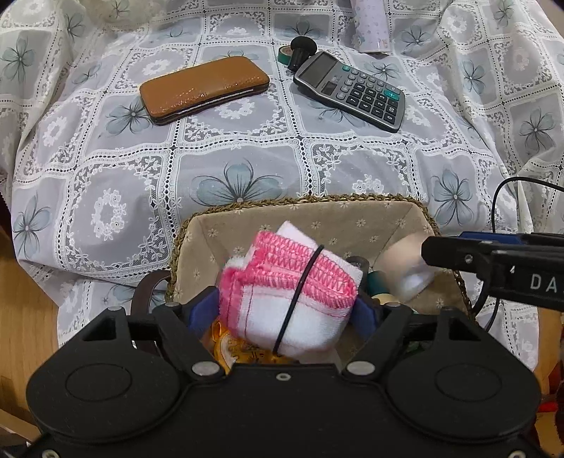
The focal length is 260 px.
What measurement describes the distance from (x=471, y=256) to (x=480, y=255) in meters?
0.010

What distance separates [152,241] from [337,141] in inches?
7.95

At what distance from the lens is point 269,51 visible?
35.7cm

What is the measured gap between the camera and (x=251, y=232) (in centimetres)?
22.9

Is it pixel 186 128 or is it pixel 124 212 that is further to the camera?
pixel 186 128

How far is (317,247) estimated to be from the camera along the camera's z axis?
15.0 centimetres

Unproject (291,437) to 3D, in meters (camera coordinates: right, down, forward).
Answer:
(0.001, 0.040, 0.039)

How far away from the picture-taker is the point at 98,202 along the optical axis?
20.0 cm

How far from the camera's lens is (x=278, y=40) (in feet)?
1.241

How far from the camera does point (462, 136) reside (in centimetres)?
29.1

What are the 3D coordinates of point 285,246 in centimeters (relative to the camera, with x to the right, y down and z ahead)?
(0.0, 0.9, 14.6)

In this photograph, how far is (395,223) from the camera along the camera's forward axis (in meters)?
0.253

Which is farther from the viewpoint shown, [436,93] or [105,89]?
[436,93]

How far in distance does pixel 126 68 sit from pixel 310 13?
33.7 centimetres

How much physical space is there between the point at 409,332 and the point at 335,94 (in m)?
0.292

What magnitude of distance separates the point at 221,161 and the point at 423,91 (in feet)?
1.173

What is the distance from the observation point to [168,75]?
10.37 inches

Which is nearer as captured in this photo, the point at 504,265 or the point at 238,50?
the point at 504,265

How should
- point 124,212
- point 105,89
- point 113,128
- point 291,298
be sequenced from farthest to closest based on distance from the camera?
point 105,89, point 113,128, point 124,212, point 291,298

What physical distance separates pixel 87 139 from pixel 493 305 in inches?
19.56

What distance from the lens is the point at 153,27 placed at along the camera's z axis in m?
0.360

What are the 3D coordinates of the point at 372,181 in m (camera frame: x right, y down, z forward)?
(0.086, -0.047, 0.246)

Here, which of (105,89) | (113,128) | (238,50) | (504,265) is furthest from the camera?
(238,50)
